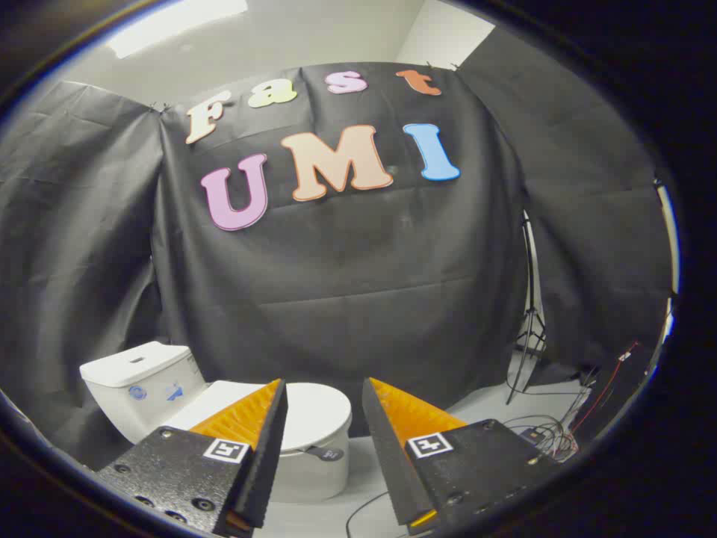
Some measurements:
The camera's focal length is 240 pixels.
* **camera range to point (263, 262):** 80.0 centimetres
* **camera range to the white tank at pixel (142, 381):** 26.3 centimetres
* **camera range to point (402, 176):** 83.6 centimetres
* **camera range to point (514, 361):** 98.0 centimetres
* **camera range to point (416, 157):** 84.3 centimetres
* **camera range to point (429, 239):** 82.9 centimetres
